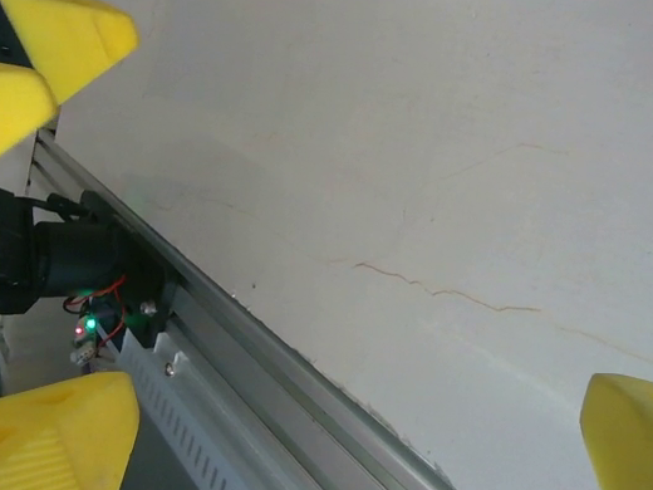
Looking at this photo, is the point at <382, 371> or the point located at <242, 386> farther from where the picture was taken? Tell me briefly.
=> The point located at <242, 386> is more distant.
distance camera the point at <354, 294>
[millimetres] A rough figure will do. Tell me briefly.
=> Its depth is about 254 millimetres.
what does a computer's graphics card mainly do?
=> renders images for the display
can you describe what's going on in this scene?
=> a pale, flat surface with a thin reddish-brown wavy line and some fainter marks fills most of the view. a grey metal rail runs diagonally along its edge, with a black device, some wires and small glowing lights on the left. yellow gripper tips poke in at the corners.
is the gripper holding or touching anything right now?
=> no, the yellow fingers look open and empty.
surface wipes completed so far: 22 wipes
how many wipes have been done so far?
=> 22 wipes
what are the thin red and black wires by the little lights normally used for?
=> carrying electrical power or signals
Could you estimate how far the point at <411, 259> is from the camera? [millimetres] A rough figure will do. Tell me briefly.
=> Around 230 millimetres.
How far does the camera sit from the point at <350, 79>? [millimetres] A rough figure will do. Tell me briefly.
=> It's 260 millimetres away.
